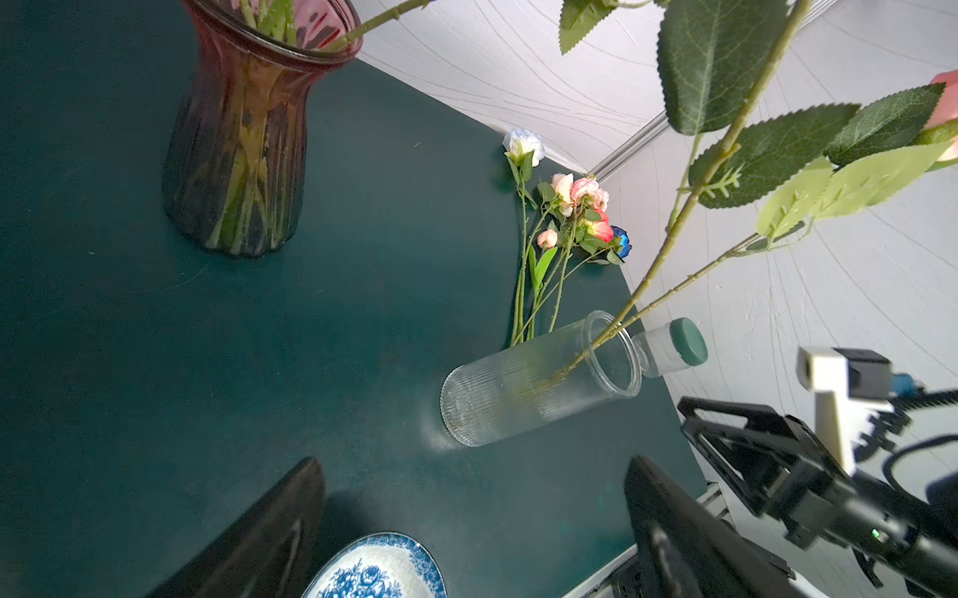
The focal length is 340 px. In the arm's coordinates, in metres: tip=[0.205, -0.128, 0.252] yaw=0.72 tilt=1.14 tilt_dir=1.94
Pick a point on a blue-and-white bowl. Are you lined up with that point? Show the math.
Blue-and-white bowl: pixel (384, 565)
Where the gripper would land if lowered straight down: (291, 499)
Offset right in the image ≈ 0.072 m
Offset up in the image ≈ -0.042 m
Image right, in the arm's axes = (cos(yaw), sin(yaw)) = (cos(0.72), sin(0.72)) = (0.752, 0.659)
Image up, in the arm's axes = (-sin(yaw), cos(yaw)) = (-0.659, 0.752)
Move = offset right × image right + offset up × image up = 0.072 × (0.752, 0.659) + (-0.042) × (-0.659, 0.752) = (0.082, 0.016) m
New position = tip + move = (0.205, -0.128) + (0.082, 0.016) = (0.287, -0.112) m
Length of the move = √(0.082² + 0.016²) = 0.084 m
Lined up (within 0.02 m)? 0.084 ≥ 0.02, so no
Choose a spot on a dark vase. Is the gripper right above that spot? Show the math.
Dark vase: pixel (234, 167)
Where the gripper would land if lowered straight down: (291, 499)
Offset right in the image ≈ -0.108 m
Offset up in the image ≈ 0.193 m
Image right, in the arm's axes = (cos(yaw), sin(yaw)) = (cos(0.72), sin(0.72)) = (0.752, 0.659)
Image up, in the arm's axes = (-sin(yaw), cos(yaw)) = (-0.659, 0.752)
Move = offset right × image right + offset up × image up = -0.108 × (0.752, 0.659) + 0.193 × (-0.659, 0.752) = (-0.208, 0.074) m
New position = tip + move = (0.205, -0.128) + (-0.208, 0.074) = (-0.003, -0.054) m
Length of the move = √((-0.208)² + 0.074²) = 0.221 m
Lined up (within 0.02 m)? 0.221 ≥ 0.02, so no
